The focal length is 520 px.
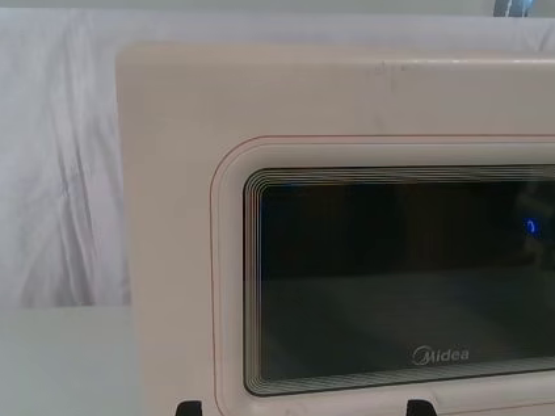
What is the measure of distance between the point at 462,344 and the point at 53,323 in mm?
399

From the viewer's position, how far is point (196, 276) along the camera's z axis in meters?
0.247

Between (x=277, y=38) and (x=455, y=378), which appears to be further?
(x=277, y=38)

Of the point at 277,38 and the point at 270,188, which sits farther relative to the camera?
the point at 277,38

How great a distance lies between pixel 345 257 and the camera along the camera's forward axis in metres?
0.266

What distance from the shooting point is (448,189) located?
0.264 meters

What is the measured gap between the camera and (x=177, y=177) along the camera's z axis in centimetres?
23.1

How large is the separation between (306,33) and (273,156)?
0.376 m

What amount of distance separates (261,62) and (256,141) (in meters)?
0.033

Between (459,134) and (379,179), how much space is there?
0.139ft

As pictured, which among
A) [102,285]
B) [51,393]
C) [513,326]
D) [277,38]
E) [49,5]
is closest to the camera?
[513,326]

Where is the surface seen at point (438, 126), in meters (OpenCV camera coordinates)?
(0.075, -0.038, 0.245)

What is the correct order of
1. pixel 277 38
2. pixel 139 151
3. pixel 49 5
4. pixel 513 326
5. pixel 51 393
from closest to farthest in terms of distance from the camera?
1. pixel 139 151
2. pixel 513 326
3. pixel 51 393
4. pixel 277 38
5. pixel 49 5

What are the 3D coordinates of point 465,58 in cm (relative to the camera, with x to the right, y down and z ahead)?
(8.5, -6.8, 24.1)

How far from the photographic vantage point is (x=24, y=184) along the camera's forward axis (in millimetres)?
581

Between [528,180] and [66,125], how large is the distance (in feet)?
1.568

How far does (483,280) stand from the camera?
28.6 centimetres

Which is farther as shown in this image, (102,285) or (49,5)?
(49,5)

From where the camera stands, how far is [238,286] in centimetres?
25.5

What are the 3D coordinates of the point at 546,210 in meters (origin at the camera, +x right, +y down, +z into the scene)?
(0.144, 0.002, 0.278)

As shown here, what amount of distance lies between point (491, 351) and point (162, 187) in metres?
0.212

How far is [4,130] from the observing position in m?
0.566

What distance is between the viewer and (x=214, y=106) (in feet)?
0.737
